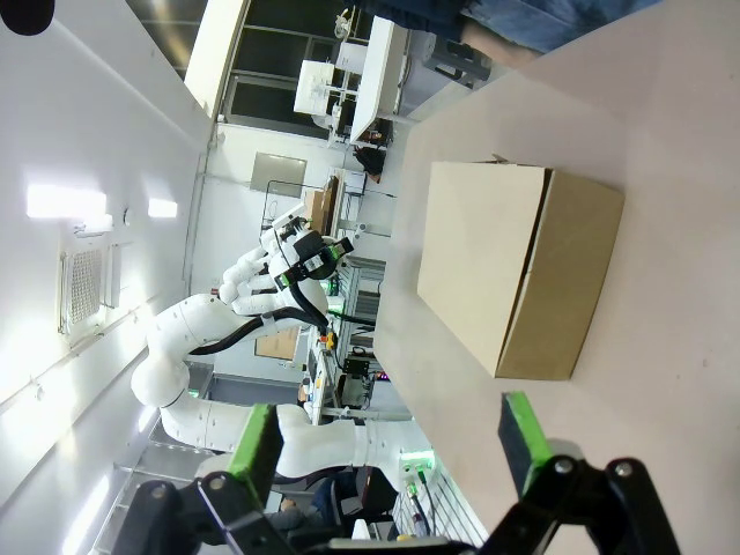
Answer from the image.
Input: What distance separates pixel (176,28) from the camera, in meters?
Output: ~4.452 meters.
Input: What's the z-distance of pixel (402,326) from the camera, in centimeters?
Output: ~89.1 centimeters.
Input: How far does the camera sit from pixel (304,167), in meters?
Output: ~5.775 meters.
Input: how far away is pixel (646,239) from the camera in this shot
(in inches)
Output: ~11.3 inches.
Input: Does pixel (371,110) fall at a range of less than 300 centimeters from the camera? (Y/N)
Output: Y.
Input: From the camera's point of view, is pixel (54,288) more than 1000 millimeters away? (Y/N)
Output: Y.
